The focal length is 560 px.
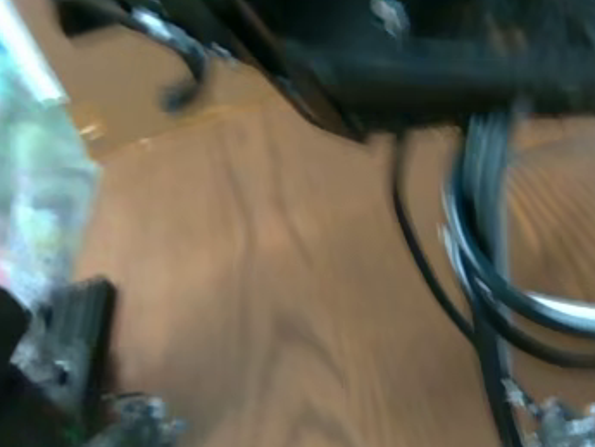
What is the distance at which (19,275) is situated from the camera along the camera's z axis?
1.002 m

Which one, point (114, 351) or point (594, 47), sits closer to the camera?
point (594, 47)

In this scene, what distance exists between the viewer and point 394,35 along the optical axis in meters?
0.136

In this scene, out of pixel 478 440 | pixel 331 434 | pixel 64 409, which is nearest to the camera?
pixel 478 440

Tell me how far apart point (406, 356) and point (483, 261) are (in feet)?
0.932

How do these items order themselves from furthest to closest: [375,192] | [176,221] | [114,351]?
[176,221] > [375,192] > [114,351]

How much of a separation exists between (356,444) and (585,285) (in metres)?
0.211

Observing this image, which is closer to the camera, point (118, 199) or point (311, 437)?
point (311, 437)

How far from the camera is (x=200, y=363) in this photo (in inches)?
18.57

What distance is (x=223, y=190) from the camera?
69.7 cm

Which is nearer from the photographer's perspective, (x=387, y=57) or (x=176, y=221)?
(x=387, y=57)

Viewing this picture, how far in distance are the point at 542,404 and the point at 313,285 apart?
0.224 metres

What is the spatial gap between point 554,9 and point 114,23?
0.144 meters

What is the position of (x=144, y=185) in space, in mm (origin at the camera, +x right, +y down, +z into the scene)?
(-206, -50, 778)

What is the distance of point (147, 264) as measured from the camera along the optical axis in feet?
2.026

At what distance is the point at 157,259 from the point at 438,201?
0.307 metres

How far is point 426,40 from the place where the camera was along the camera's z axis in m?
0.140

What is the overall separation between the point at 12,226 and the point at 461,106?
3.152 feet

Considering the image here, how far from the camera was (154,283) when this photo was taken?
583 millimetres

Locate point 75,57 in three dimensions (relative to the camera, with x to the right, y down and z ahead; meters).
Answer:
(-0.312, -0.232, 0.824)

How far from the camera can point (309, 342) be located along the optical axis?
1.478 ft

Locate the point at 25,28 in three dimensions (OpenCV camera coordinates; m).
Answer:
(-0.366, -0.262, 0.795)

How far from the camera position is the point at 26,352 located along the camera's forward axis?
0.510 meters
